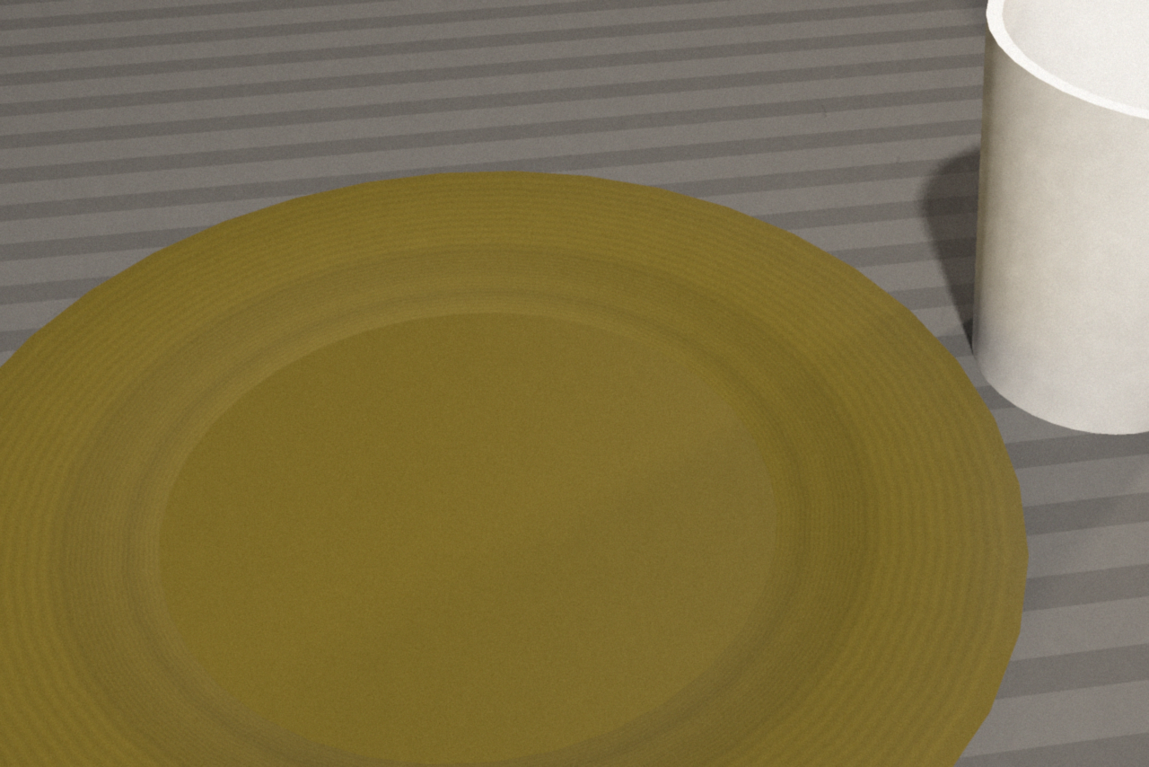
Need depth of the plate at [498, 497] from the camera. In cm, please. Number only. 29.5
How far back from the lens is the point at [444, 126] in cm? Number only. 41.6
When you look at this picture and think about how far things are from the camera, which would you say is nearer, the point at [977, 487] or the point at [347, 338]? point at [977, 487]
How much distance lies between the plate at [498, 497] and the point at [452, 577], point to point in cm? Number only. 2.3
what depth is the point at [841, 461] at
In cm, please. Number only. 29.5
